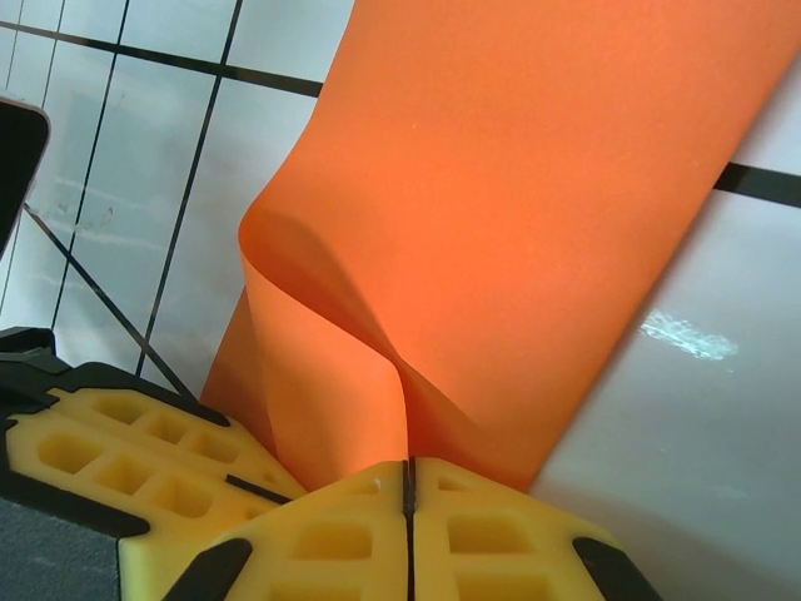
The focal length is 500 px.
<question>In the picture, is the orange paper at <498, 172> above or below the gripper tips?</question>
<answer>above</answer>
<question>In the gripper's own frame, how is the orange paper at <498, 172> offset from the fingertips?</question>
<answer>0.016 m to the right; 0.054 m up; 0.025 m forward</answer>
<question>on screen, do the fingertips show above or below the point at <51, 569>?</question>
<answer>above</answer>
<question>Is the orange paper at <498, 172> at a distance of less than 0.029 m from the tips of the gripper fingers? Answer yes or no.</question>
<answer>no</answer>
